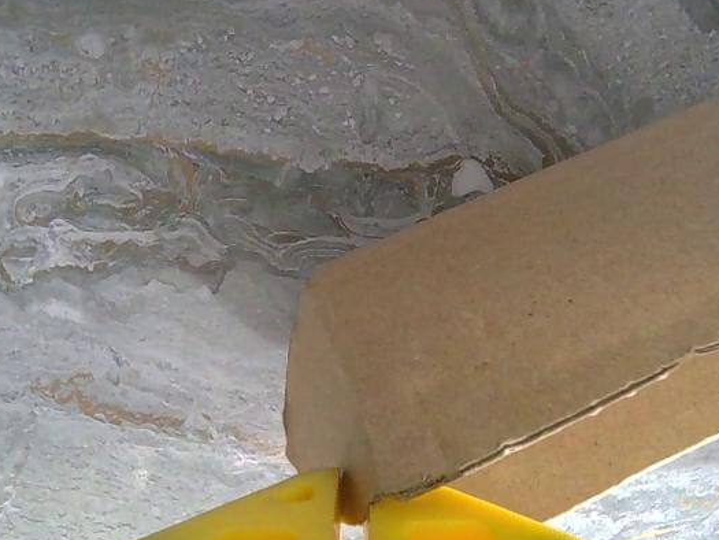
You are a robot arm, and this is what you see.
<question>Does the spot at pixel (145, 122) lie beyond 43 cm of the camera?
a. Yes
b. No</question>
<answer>b. No</answer>
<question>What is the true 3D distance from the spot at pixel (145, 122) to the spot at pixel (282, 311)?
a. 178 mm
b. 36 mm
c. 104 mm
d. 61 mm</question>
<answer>c. 104 mm</answer>
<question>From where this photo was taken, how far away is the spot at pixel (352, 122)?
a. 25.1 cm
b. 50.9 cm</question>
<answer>a. 25.1 cm</answer>
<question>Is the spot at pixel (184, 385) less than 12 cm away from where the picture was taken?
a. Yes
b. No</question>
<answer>b. No</answer>
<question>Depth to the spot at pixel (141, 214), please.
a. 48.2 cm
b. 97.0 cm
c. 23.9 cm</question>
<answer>c. 23.9 cm</answer>
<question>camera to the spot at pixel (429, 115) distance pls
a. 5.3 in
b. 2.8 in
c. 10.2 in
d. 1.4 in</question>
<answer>c. 10.2 in</answer>
